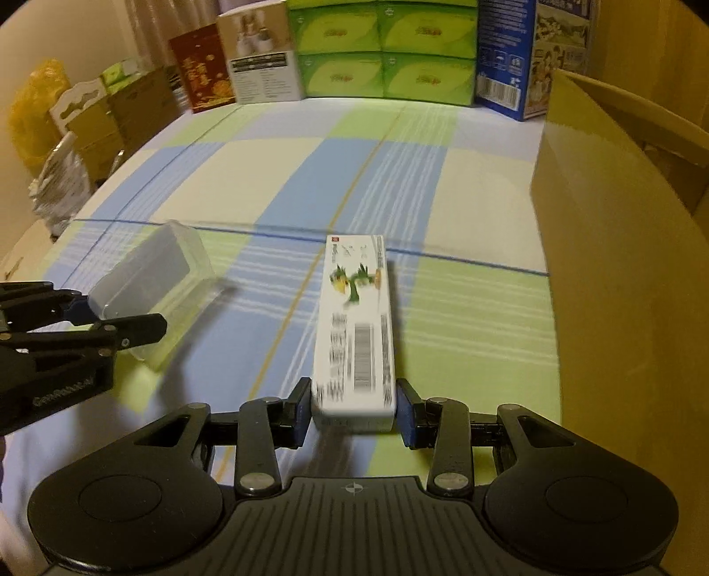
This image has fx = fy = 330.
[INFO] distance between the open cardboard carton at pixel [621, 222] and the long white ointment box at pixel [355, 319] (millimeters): 135
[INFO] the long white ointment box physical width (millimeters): 35
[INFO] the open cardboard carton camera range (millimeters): 108
